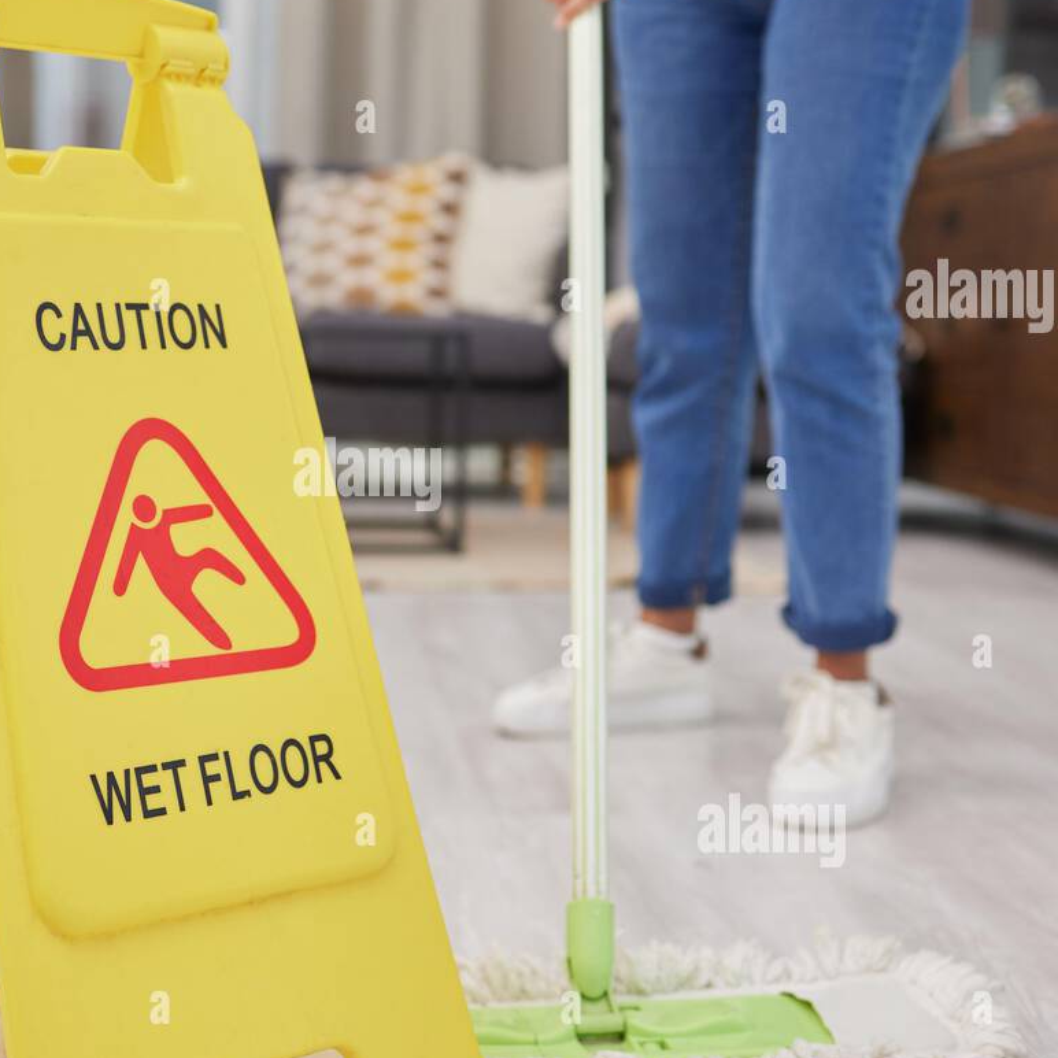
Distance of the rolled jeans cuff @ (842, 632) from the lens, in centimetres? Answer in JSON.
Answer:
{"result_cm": 278.5}
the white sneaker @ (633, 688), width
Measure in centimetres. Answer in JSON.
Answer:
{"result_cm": 11.0}
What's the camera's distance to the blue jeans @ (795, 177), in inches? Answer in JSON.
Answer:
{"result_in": 107.1}
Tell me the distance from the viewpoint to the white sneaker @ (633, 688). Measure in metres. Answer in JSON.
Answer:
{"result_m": 3.111}
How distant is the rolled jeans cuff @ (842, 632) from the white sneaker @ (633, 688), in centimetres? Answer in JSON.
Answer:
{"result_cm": 37.9}
